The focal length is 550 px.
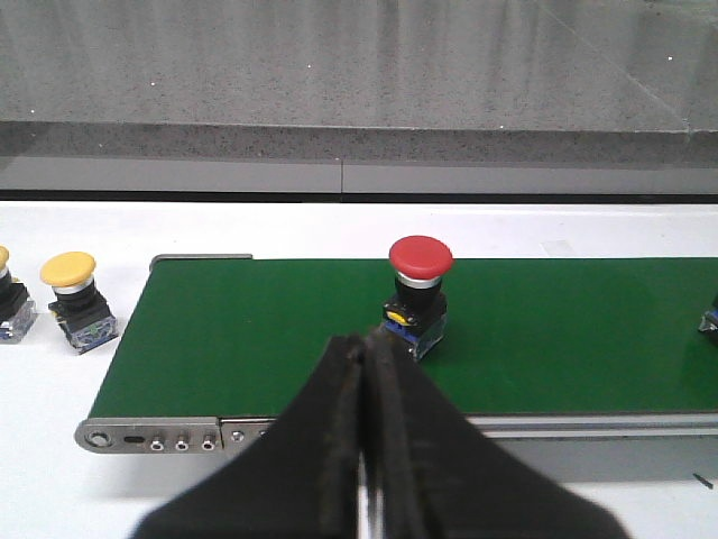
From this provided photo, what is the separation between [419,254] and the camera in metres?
0.327

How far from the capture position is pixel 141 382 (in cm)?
33.8

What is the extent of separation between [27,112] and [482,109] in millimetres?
492

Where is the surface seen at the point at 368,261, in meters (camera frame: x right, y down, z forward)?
(0.007, 0.013, 0.444)

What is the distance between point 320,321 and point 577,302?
0.190 metres

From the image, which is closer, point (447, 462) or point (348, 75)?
point (447, 462)

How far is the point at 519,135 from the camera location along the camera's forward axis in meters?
0.592

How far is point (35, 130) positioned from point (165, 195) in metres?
0.142

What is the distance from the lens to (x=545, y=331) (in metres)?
0.382

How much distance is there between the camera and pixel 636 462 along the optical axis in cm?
37.9

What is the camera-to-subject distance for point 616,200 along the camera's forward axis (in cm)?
65.9

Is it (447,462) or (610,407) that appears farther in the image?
(610,407)

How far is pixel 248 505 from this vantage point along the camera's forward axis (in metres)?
0.061

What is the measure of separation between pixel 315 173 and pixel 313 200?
0.037 meters

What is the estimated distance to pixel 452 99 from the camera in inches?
25.63

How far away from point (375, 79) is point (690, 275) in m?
0.428

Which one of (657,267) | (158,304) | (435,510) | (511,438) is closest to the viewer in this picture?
(435,510)

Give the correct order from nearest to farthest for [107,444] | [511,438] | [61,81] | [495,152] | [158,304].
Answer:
1. [107,444]
2. [511,438]
3. [158,304]
4. [495,152]
5. [61,81]

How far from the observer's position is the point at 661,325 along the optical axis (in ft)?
1.275

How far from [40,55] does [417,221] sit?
0.549 meters

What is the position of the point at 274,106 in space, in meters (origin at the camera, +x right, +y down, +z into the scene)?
(-0.096, -0.156, 0.620)

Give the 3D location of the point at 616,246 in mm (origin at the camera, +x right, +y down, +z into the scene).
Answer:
(272, 2, 588)

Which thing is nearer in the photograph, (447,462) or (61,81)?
(447,462)
